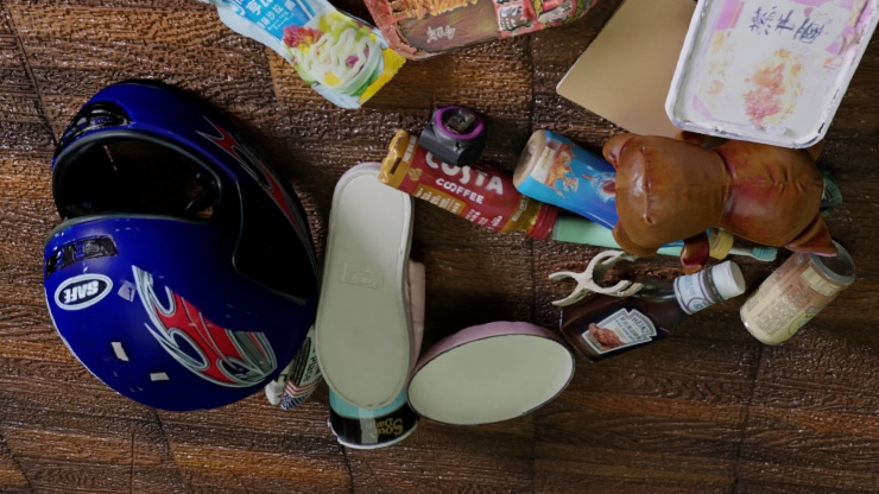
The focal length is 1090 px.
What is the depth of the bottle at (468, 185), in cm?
106.1
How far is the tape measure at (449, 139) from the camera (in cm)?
101.9
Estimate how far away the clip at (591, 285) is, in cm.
112.9
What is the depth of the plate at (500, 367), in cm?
122.0
